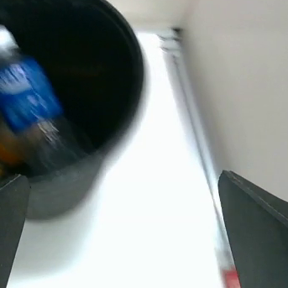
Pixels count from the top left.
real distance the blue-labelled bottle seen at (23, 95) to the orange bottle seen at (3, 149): 15 centimeters
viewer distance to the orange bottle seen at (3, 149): 47 centimeters
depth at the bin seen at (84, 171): 27 centimeters
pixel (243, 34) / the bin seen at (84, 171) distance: 38 centimeters
